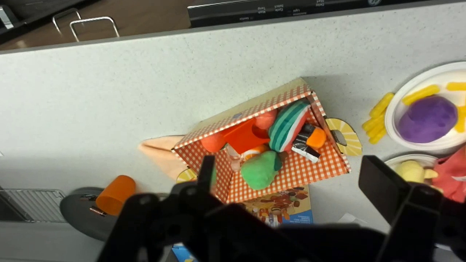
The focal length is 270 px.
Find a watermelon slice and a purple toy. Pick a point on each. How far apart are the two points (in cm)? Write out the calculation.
Watermelon slice: pixel (288, 125), depth ≈ 46.3 cm
Purple toy: pixel (428, 119), depth ≈ 41.7 cm
Gap across the image ≈ 20.9 cm
Depth gap = 46.3 − 41.7 = 4.6 cm
Total distance = √(gap across the image² + depth gap²) = √(20.9² + 4.6²) = 21.4 cm
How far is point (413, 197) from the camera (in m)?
0.110
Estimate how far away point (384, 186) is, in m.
0.132
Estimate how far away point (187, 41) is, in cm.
45.6
